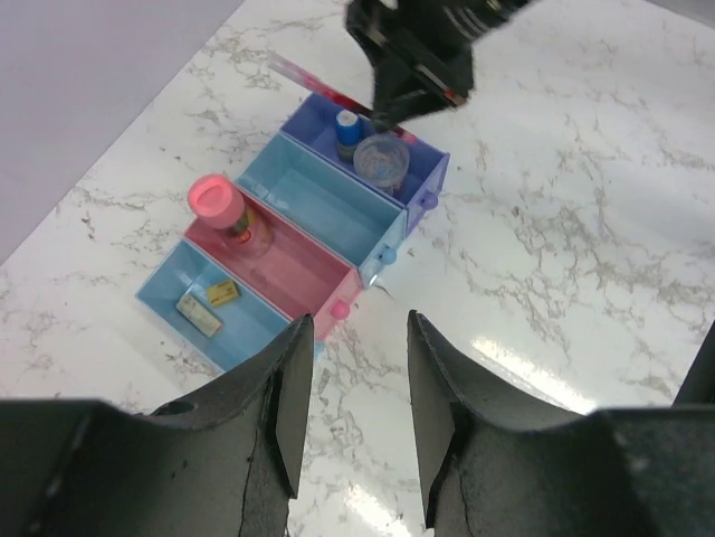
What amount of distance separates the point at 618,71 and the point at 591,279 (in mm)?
276

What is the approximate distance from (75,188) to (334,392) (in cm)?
41.5

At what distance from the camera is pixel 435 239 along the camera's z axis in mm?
492

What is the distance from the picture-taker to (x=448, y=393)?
0.083m

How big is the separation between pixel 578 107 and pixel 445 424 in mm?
559

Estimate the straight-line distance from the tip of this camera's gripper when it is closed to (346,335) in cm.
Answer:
32.4

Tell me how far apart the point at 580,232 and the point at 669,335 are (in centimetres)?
13.7

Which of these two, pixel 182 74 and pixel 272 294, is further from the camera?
pixel 182 74

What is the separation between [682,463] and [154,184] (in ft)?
1.948

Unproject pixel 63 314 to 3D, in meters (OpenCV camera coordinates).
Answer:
(-0.346, 0.052, 0.499)

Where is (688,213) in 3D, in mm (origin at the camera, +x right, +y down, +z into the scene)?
(360, -63, 480)

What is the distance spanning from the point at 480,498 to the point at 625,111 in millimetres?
591

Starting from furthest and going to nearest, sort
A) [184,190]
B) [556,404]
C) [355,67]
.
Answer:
[355,67] → [184,190] → [556,404]

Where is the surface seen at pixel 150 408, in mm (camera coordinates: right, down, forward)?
(-227, 147, 461)

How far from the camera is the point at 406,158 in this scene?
18.31 inches

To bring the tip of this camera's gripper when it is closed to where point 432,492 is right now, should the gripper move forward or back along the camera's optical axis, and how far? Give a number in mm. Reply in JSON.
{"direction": "back", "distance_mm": 54}

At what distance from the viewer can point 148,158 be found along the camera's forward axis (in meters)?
0.551

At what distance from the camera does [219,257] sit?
1.594 feet

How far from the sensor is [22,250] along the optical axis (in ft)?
1.729

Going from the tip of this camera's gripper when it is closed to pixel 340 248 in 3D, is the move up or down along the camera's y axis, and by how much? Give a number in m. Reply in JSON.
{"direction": "up", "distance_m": 0.042}

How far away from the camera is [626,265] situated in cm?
46.8

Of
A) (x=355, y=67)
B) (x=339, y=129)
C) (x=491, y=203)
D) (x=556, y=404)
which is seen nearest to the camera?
(x=556, y=404)

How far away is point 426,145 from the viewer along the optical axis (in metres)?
0.448

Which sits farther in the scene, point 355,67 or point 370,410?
point 355,67

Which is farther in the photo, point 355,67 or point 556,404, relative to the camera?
point 355,67

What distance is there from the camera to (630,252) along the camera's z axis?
1.549 ft

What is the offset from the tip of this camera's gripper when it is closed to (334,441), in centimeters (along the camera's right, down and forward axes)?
(-2.8, 15.3, 29.0)
